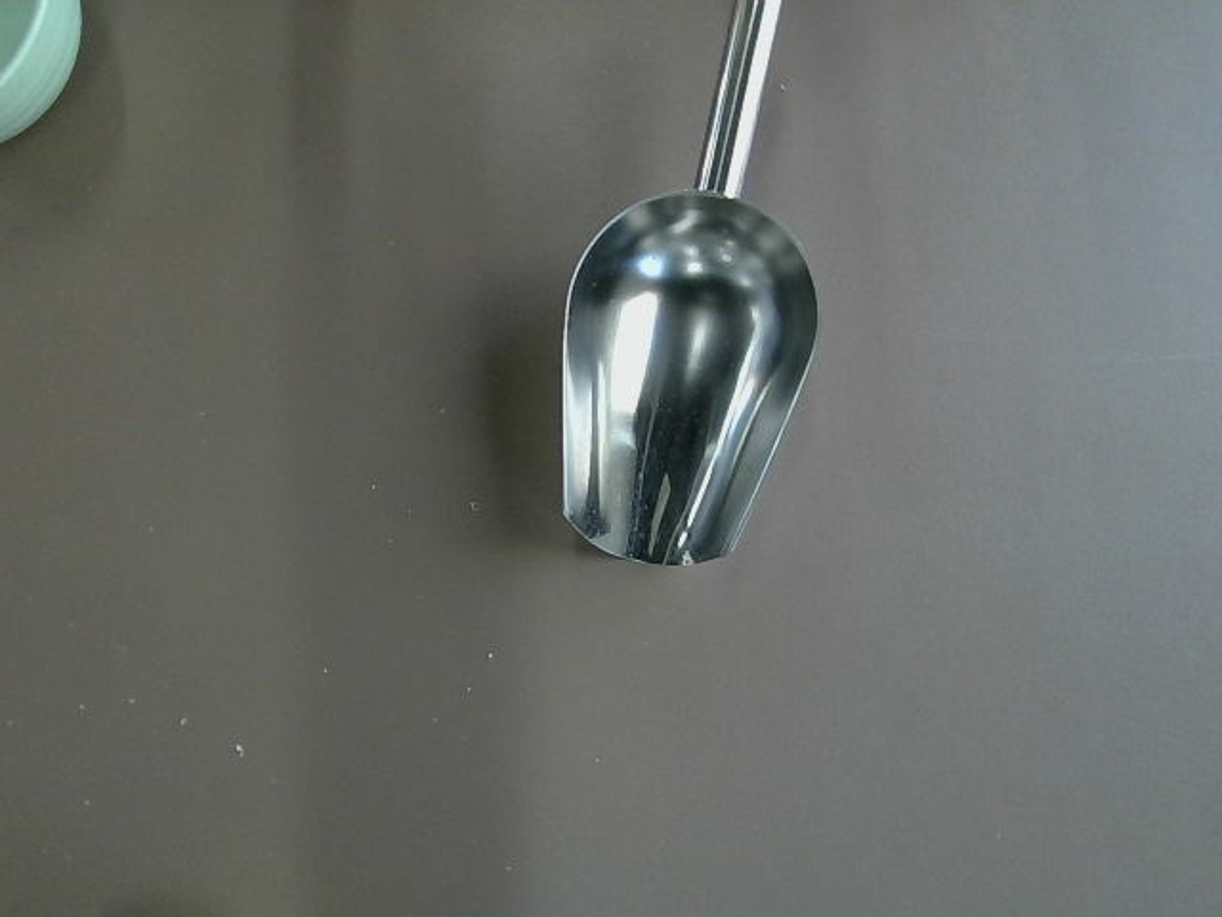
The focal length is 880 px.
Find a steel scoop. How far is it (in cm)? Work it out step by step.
Position in the image: (690, 319)
Edges: (571, 282), (812, 282)
Apparent size = 812 − 571 = 241 px
True size ≈ 9.1 cm
Distance from the camera = focal length × true size ÷ apparent size = 880 × 9.1 ÷ 241 = 33.2 cm
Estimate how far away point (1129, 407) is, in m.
0.364
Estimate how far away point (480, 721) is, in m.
0.367
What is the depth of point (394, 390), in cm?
38.0
